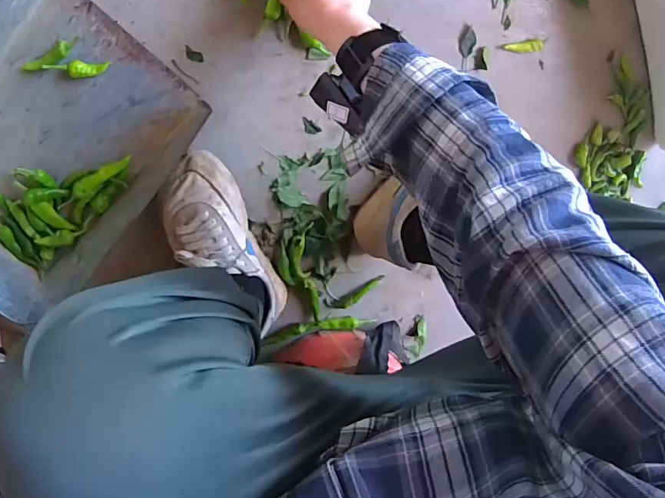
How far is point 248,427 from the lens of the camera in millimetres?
216

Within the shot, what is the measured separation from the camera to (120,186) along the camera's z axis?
50.7 cm

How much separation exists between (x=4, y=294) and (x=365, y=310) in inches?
18.93

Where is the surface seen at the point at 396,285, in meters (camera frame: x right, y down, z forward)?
(0.095, 0.054, 0.691)

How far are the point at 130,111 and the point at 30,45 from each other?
143 millimetres

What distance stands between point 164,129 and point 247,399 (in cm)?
38.2

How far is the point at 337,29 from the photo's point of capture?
0.368m

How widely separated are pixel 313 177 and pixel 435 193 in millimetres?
289

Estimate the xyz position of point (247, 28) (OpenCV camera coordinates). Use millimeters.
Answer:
(-88, -246, 480)

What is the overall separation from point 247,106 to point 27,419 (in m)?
0.439

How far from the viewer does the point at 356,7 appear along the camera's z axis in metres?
0.391

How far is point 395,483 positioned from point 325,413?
9.6 centimetres

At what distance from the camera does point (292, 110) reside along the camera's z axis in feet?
1.762

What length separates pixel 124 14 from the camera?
434 mm

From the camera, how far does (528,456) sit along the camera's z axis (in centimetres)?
20.1

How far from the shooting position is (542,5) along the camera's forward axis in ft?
1.913

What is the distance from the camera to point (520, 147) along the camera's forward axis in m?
0.275

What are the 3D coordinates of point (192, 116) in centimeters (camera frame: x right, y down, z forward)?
(-15.7, -15.0, 50.5)
